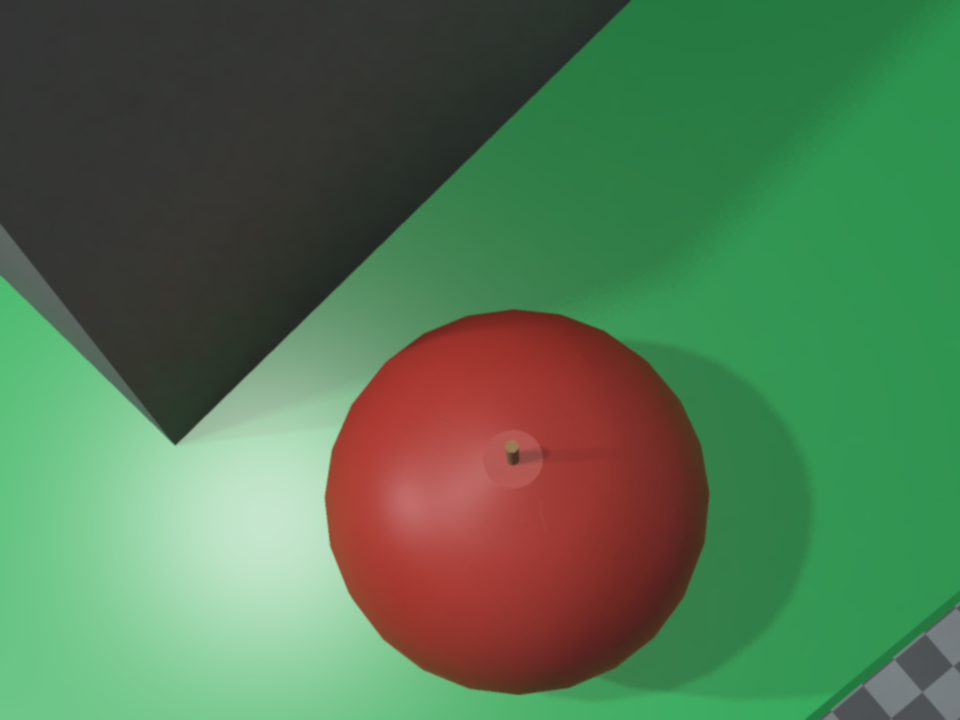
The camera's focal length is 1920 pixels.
Q1. Does the camera see the point at <700, 294> from a shorter distance than the point at <277, 151>? (Y/N)
A1. N

Q2. The point at <694, 160> — depth? Report lengths in centimeters.
A2. 46.3

Q3. Report the depth value at the point at <590, 704>. Report lengths in centimeters.
A3. 42.7

